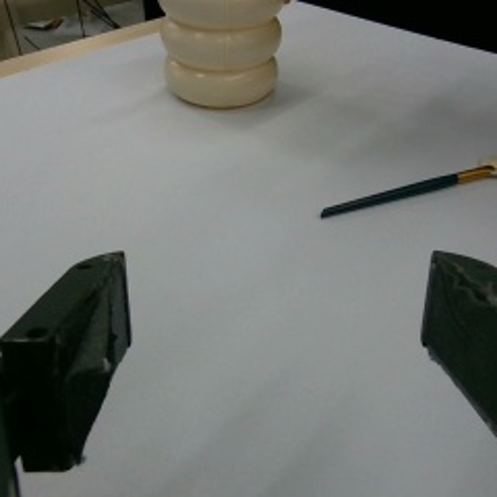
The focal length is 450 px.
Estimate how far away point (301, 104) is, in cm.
40.6
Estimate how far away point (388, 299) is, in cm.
24.3
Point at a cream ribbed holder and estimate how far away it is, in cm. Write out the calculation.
Location: (218, 34)
Edge pixels: (168, 53), (274, 53)
Size in the image = 274 - 168 = 106 px
Real size ≈ 8.7 cm
Distance = focal length · real size / size in the image = 450 · 8.7 / 106 = 36.9 cm
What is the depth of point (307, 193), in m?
0.309
